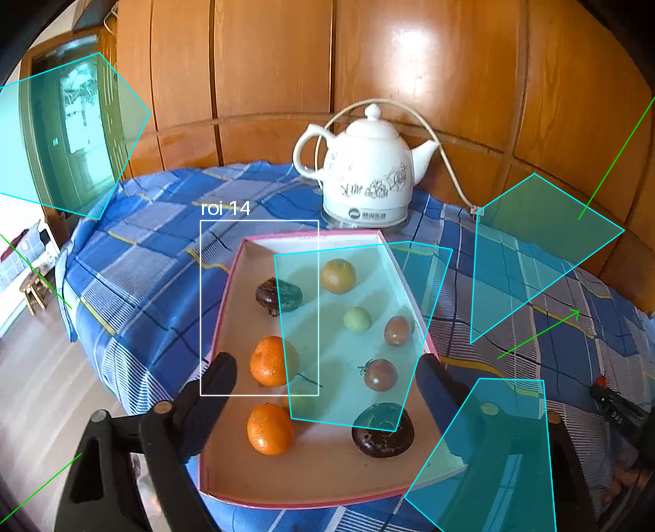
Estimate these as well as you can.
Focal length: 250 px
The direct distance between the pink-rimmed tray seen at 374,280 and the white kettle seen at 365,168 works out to 15.9 cm.
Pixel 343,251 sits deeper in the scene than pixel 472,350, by 12.7 cm.
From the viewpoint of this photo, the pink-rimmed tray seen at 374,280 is 30.3 cm away.
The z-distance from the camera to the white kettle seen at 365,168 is 32.3 cm.
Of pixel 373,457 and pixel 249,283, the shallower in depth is pixel 373,457.
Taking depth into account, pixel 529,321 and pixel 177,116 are 108.2 cm apart.
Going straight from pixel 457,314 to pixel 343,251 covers 17.2 cm.
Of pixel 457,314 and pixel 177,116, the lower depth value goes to pixel 457,314.
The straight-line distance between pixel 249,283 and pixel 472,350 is 26.1 cm.
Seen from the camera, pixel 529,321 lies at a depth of 25.9 cm.
